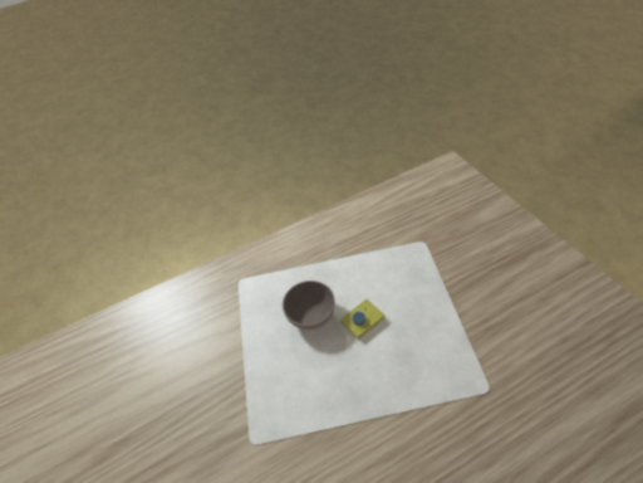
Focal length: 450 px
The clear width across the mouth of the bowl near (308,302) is 8.6 cm.
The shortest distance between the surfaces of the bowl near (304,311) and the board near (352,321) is 1.6 cm.
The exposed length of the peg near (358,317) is 0.9 cm.
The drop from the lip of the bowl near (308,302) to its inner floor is 3.5 cm.
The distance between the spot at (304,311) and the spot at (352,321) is 8.9 cm.
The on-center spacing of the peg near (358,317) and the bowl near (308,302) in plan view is 8.8 cm.
